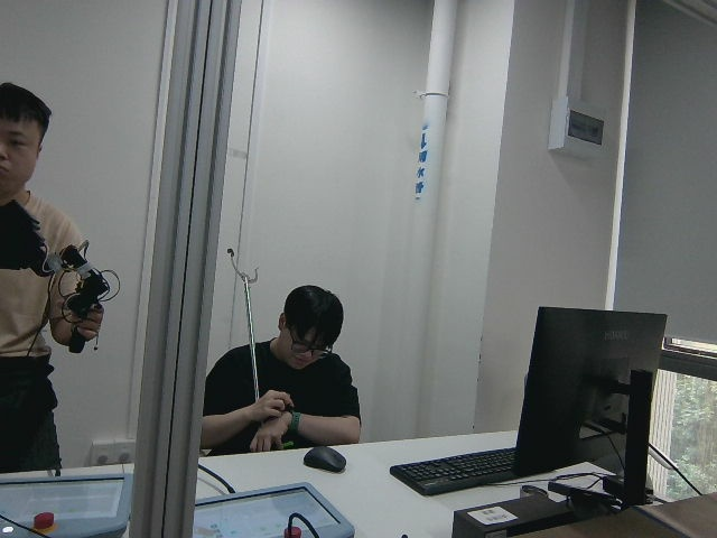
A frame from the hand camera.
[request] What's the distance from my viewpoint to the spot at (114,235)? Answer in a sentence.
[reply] The picture puts the spot at (114,235) at a depth of 2.30 m.
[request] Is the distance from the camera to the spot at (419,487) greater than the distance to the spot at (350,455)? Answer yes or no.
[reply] No.
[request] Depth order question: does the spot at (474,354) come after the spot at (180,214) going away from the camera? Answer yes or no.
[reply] Yes.
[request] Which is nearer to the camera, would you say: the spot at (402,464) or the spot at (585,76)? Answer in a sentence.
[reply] Of the two, the spot at (402,464) and the spot at (585,76), the one nearest the camera is the spot at (402,464).
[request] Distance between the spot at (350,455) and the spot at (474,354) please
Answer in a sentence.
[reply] The distance of the spot at (350,455) from the spot at (474,354) is about 1.16 m.
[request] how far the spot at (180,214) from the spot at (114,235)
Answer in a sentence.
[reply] As the crow flies, the spot at (180,214) to the spot at (114,235) is 1.97 m.
